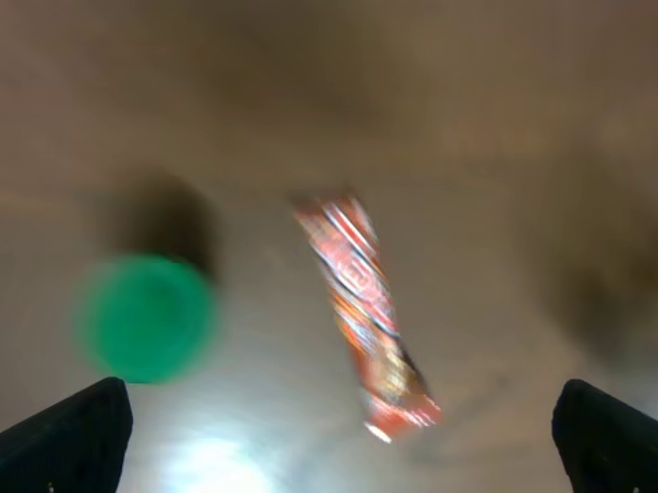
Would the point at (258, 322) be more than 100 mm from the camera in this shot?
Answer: yes
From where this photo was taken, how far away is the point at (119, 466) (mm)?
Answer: It's about 93 mm away.
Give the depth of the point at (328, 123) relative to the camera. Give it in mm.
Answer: Looks like 323 mm.
